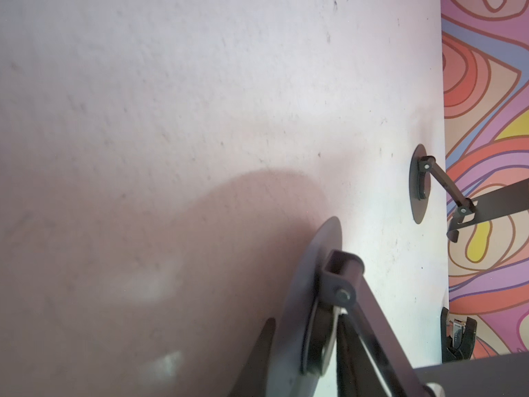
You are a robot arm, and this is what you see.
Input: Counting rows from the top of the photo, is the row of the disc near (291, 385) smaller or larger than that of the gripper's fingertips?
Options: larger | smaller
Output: larger
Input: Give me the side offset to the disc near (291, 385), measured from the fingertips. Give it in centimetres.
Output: left 0.3 cm
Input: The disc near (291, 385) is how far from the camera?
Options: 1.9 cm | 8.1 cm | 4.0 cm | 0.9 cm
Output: 8.1 cm
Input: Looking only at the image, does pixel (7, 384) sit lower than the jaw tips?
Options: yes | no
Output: yes
